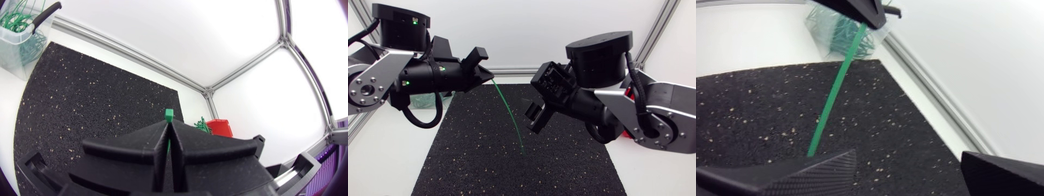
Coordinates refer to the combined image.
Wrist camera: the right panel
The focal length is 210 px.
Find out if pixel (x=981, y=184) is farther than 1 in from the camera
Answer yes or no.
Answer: Yes.
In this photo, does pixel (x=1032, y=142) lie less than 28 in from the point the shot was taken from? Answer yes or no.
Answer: Yes.
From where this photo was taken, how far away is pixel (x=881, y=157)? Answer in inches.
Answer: 14.6 in.
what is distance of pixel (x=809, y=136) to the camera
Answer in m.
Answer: 0.346 m.
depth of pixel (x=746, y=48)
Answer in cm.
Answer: 43.7 cm.
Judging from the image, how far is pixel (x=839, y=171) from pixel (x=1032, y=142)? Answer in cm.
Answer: 51.3 cm.
